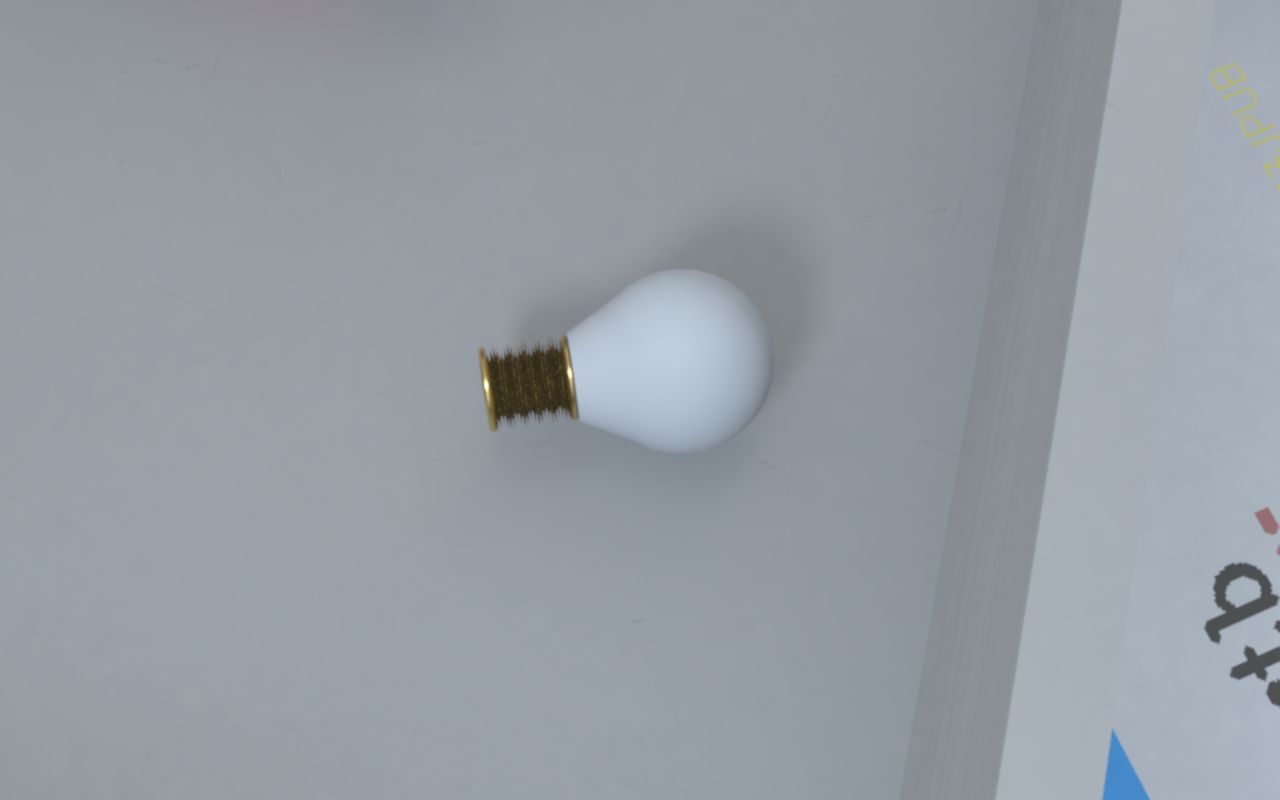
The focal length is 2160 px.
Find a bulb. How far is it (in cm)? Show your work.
Position in the image: (647, 366)
Opposite edges: (483, 389), (773, 348)
Size in pixels = sqrt((773 - 483)^2 + (389 - 348)^2) = 293 px
Physical size ≈ 4.5 cm
Depth = focal length * physical size / size in pixels = 2160 * 4.5 / 293 = 33.2 cm
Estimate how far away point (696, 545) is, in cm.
34.3
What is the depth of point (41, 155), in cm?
36.8
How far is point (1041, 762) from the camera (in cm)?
21.3
